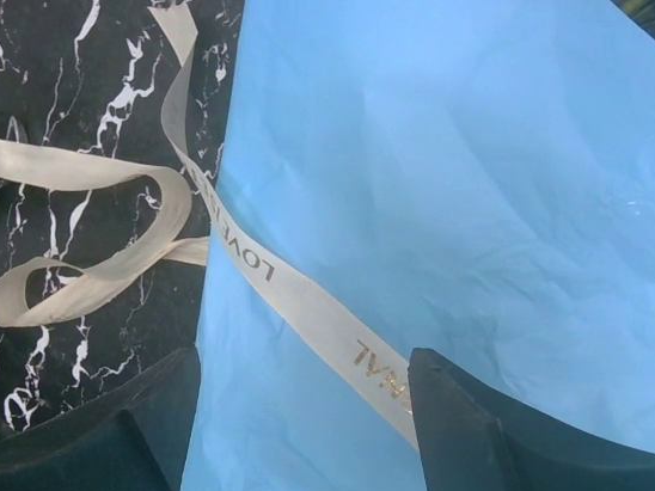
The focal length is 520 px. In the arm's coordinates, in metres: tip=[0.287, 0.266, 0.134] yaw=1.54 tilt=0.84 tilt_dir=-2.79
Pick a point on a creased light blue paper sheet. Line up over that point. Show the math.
Creased light blue paper sheet: at (530, 196)
Going straight down, the gripper lands at: (354, 317)
Error right in the picture ~ 0.065 m
Error up in the picture ~ 0.047 m
Picture right, in the arm's axes = (cos(yaw), sin(yaw)) = (cos(1.54), sin(1.54)) = (0.031, 1.000)
Picture up, in the arm's axes = (-sin(yaw), cos(yaw)) = (-1.000, 0.031)
Move = error right * picture right + error up * picture up = 0.065 * (0.031, 1.000) + 0.047 * (-1.000, 0.031) = (-0.045, 0.066) m
New position = tip + move = (0.287, 0.266) + (-0.045, 0.066) = (0.242, 0.332) m
Length of the move = sqrt((-0.045)**2 + 0.066**2) = 0.080 m
Already lined up (within 0.02 m)? 0.080 >= 0.02, so no
